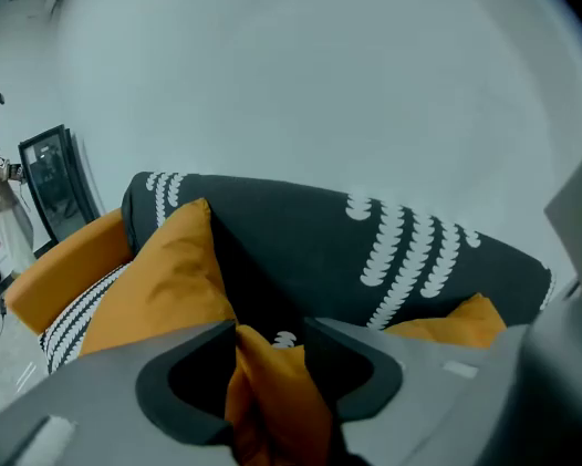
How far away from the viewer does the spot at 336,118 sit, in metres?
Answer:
I'd estimate 0.296 metres.
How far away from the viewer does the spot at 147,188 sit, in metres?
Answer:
I'd estimate 0.456 metres.
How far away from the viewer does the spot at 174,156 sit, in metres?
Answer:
I'd estimate 0.447 metres.
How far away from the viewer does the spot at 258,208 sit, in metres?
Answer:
I'd estimate 0.369 metres.
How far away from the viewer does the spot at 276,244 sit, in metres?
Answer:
I'd estimate 0.367 metres.
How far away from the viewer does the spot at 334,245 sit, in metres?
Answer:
I'd estimate 0.333 metres.
